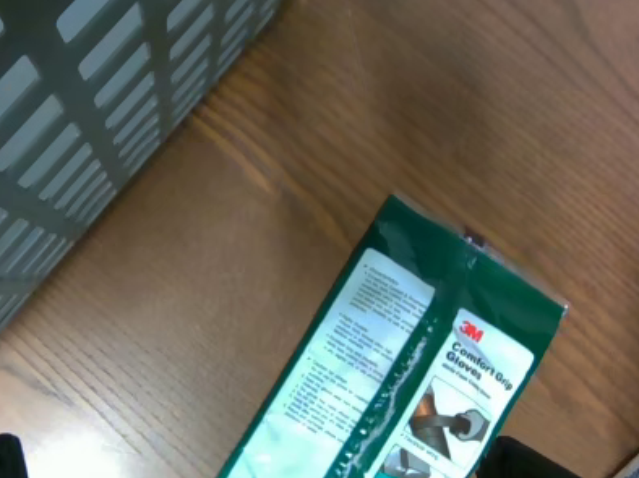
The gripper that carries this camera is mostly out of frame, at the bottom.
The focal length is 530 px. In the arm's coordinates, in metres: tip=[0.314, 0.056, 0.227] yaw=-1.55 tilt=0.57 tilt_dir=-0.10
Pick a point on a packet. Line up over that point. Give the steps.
Packet: at (415, 358)
Spot straight below the gripper: (216, 375)
Gap right in the image ~ 0.123 m
Gap up in the image ~ 0.011 m
Image right, in the arm's axes = (cos(yaw), sin(yaw)) = (cos(-1.55), sin(-1.55)) = (0.021, -1.000)
Image up, in the arm's axes = (-sin(yaw), cos(yaw)) = (1.000, 0.021)
Move = gap right * image right + gap up * image up = 0.123 * (0.021, -1.000) + 0.011 * (1.000, 0.021) = (0.014, -0.123) m
Target = tip + move = (0.314, 0.056) + (0.014, -0.123) = (0.328, -0.067) m
Length of the move = sqrt(0.014**2 + (-0.123)**2) = 0.124 m
Already lined up (within 0.02 m)? 0.124 >= 0.02, so no
